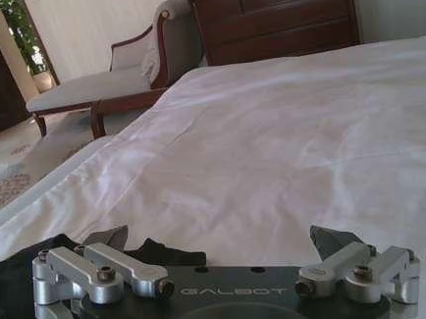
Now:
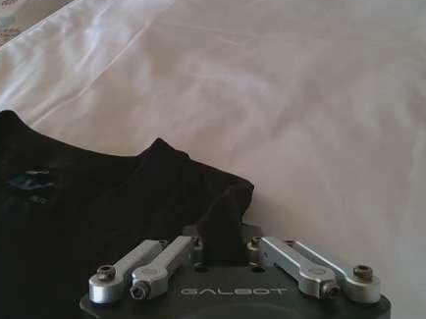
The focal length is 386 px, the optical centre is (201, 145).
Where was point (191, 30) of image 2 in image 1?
[166, 174]
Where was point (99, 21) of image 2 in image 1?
[107, 171]
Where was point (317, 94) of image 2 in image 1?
[234, 205]
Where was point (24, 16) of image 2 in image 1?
[32, 162]
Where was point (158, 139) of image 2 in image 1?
[148, 238]
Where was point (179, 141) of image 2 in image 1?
[159, 239]
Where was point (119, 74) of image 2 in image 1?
[123, 206]
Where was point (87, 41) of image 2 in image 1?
[101, 186]
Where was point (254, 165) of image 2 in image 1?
[198, 246]
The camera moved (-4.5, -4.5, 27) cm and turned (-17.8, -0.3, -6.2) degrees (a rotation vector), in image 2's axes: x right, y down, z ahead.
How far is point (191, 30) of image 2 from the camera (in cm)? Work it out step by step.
In image 1: (166, 174)
Lens distortion: small
With the camera's turn undone = (166, 174) rotated by (17.8, 0.3, 6.2) degrees = (171, 49)
Shift in x = 171 - 191 = -20 px
Pixels from centre = 171 - 201 = -30 px
Depth = (focal length * move right - pixels from centre * move ahead) / shift = (386 * (-4.5) - (-30) * 27) / (-20) = (-1737 - (-810)) / (-20) = -927 / (-20) = 46.4 cm
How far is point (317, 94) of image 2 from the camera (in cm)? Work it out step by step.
In image 1: (234, 205)
Lens distortion: small
With the camera's turn undone = (234, 205) rotated by (17.8, 0.3, 6.2) degrees = (236, 88)
Shift in x = 236 - 317 = -81 px
Pixels from centre = 236 - 201 = 35 px
Depth = (focal length * move right - pixels from centre * move ahead) / shift = (386 * (-4.5) - 35 * 27) / (-81) = (-1737 - 945) / (-81) = -2682 / (-81) = 33.1 cm
